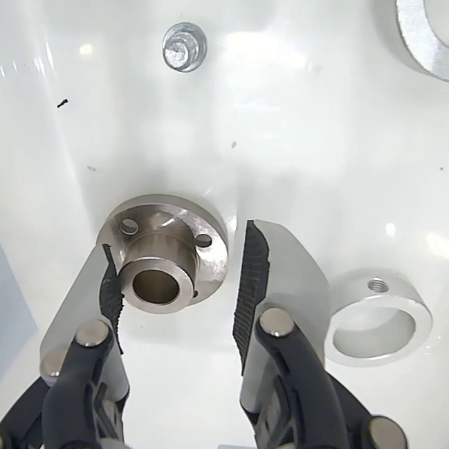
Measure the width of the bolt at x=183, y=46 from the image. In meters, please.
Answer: 0.013 m
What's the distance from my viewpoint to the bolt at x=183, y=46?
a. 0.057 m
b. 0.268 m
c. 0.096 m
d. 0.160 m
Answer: c
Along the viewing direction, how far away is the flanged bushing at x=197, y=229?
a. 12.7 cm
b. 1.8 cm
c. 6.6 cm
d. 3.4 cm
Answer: a
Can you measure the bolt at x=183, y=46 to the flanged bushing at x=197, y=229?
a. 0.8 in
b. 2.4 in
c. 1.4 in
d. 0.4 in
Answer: b
